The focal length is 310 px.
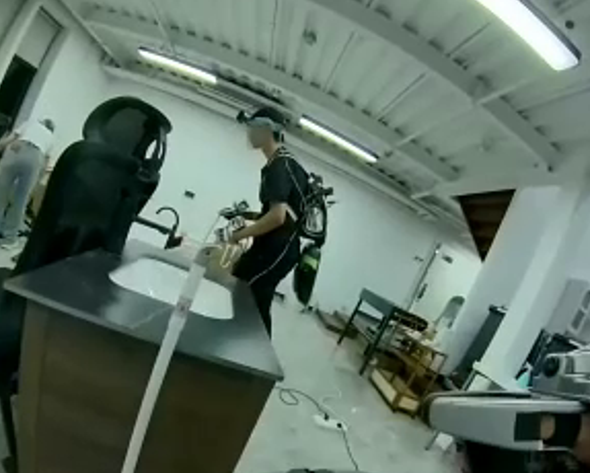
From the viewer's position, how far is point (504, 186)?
3255 millimetres

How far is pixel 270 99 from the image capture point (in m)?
4.73

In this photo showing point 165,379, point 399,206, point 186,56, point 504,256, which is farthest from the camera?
point 399,206

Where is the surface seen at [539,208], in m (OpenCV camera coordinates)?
(2.538, -0.422, 2.821)

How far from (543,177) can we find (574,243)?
0.81 metres

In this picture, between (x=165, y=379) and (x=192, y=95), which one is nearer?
(x=165, y=379)

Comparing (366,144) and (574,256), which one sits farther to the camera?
(366,144)

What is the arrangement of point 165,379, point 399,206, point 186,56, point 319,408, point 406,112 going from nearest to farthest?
point 165,379, point 319,408, point 406,112, point 186,56, point 399,206

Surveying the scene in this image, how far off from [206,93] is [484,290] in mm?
4842

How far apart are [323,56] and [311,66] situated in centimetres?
31.9

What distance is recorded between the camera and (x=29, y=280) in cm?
41.8

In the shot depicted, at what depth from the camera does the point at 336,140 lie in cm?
445.0

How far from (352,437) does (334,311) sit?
3.17 m

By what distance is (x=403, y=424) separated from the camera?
86.05 inches

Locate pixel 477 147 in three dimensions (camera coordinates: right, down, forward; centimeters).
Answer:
(208.4, -112.6, 337.5)

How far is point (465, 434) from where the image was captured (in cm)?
15.5

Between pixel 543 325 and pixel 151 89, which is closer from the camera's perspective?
pixel 543 325

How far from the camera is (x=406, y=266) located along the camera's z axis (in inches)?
196.14

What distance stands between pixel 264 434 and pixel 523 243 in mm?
3127

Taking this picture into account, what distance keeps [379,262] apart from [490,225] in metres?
1.78

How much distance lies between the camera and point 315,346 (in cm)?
339.1

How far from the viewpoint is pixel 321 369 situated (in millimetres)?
2751

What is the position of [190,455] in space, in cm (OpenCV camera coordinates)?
(-22.3, 43.4, 51.1)
